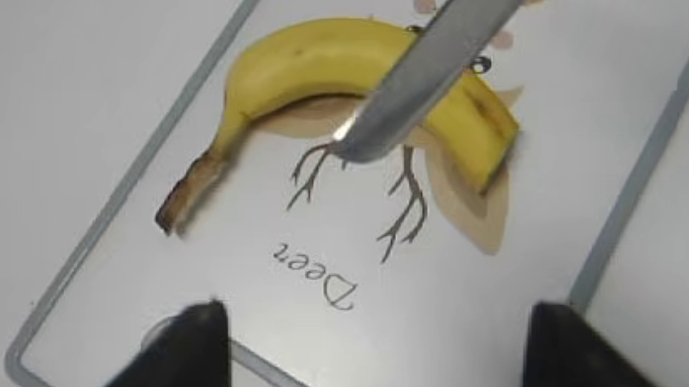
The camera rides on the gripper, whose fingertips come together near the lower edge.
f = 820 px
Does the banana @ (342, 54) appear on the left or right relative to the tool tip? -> left
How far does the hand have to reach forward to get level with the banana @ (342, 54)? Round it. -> 27cm
